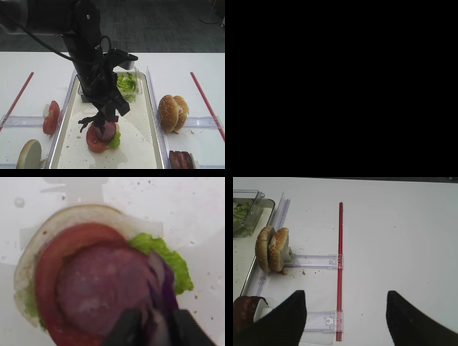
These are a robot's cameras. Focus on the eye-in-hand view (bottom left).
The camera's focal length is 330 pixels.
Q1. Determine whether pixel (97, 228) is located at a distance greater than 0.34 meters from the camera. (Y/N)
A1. N.

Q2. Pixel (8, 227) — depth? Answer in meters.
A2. 0.204 meters.

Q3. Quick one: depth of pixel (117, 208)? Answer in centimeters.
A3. 20.5 centimeters.

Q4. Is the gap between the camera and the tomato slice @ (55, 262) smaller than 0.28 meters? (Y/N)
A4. Y.

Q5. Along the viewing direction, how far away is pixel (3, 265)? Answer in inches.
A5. 8.2 inches.

